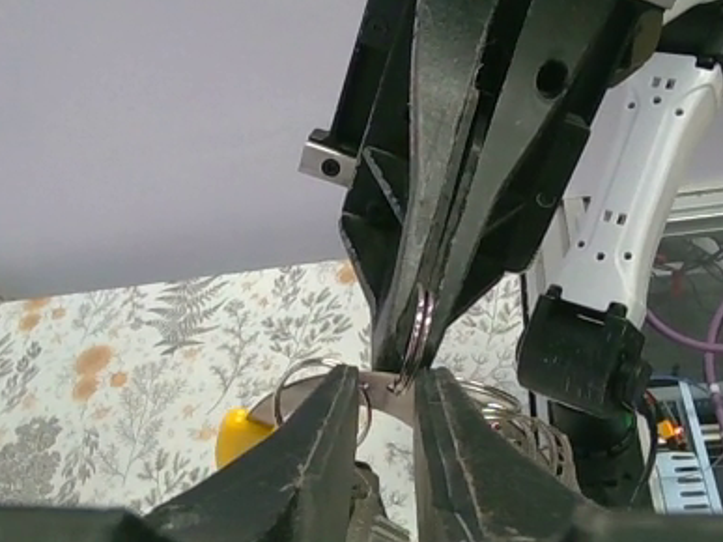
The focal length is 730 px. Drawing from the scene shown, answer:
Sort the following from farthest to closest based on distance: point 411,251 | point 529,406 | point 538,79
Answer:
point 529,406
point 538,79
point 411,251

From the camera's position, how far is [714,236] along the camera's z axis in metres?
0.740

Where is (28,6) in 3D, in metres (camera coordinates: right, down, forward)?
(-0.329, -0.262, 0.740)

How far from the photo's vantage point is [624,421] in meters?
0.547

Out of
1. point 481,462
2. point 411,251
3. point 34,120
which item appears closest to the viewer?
point 481,462

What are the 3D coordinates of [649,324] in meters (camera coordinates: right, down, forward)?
(0.271, 0.050, 0.667)

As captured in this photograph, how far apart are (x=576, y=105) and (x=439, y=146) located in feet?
0.211

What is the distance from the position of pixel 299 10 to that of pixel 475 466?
2.247 ft

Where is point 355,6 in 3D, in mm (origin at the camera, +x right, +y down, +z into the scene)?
(-5, -254, 705)

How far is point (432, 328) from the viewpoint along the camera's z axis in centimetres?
15.2

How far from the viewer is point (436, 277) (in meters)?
0.155

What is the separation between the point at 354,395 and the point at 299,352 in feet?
2.062

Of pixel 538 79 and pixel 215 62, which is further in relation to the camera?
pixel 215 62

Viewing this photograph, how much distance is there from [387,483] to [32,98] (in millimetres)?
563

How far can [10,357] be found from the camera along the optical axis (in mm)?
867

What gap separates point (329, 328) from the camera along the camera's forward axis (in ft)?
2.512

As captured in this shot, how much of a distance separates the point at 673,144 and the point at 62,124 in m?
0.645

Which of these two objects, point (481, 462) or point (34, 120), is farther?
point (34, 120)

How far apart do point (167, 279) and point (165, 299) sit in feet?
0.315

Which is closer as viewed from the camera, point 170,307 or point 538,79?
point 538,79

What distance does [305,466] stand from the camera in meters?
0.091

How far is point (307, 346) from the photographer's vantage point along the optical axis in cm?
75.5

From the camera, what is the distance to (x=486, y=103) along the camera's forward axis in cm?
17.2
